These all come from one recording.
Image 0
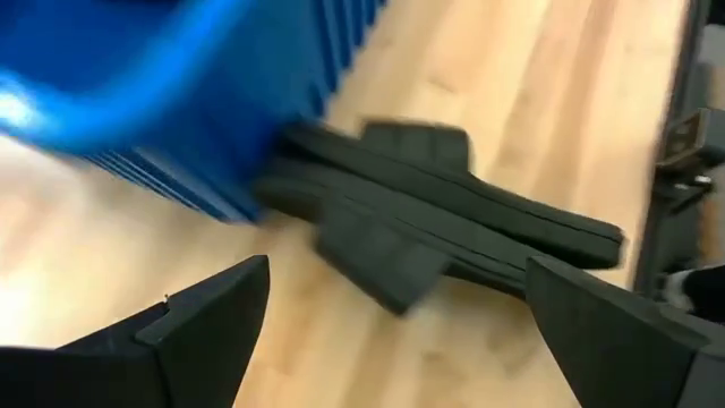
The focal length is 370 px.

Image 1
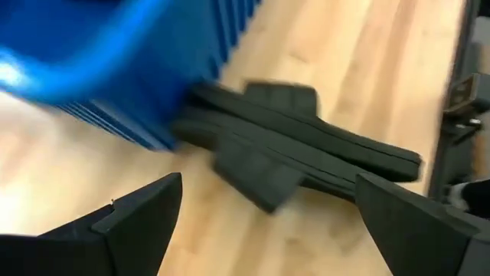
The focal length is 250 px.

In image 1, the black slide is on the right.
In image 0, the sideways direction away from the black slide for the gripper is left.
